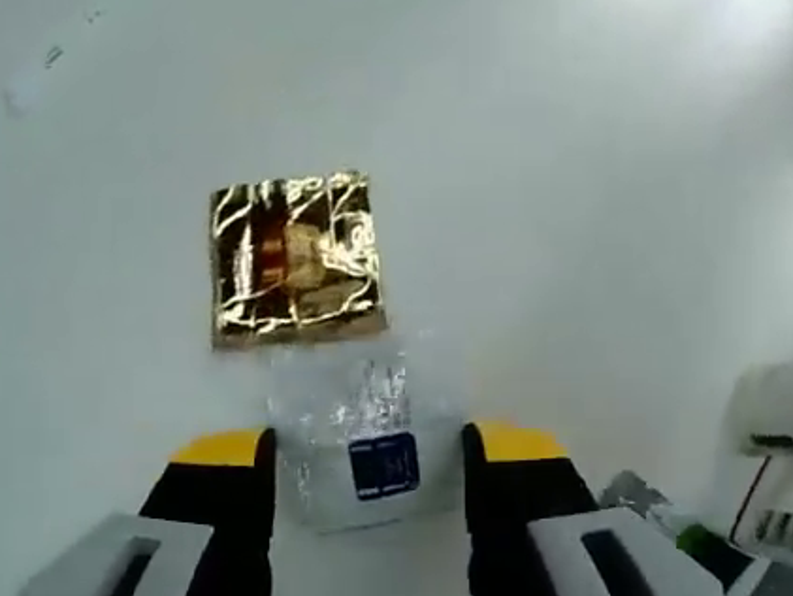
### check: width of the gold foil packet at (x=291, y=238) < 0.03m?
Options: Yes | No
No

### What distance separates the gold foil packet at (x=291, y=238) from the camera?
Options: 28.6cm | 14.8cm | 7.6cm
14.8cm

